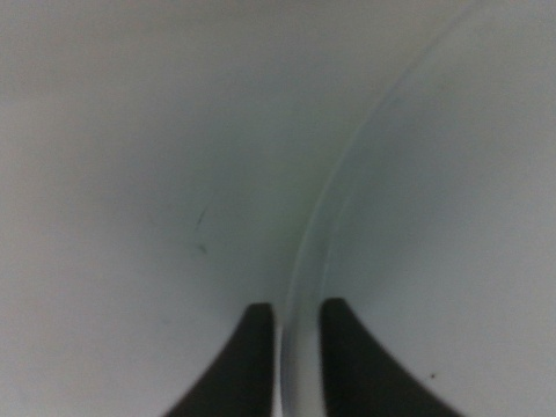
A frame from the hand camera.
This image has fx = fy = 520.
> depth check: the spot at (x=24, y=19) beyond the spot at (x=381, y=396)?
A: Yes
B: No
A: Yes
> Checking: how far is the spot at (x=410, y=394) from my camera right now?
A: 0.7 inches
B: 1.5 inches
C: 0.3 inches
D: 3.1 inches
D: 3.1 inches
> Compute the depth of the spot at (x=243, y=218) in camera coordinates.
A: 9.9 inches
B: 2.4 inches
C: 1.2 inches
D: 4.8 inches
D: 4.8 inches
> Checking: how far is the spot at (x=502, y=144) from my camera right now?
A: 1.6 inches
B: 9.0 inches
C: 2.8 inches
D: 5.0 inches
D: 5.0 inches
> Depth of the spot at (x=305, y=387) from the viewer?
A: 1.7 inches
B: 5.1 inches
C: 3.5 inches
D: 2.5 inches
B: 5.1 inches
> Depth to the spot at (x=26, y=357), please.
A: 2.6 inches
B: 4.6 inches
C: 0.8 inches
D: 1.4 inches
B: 4.6 inches
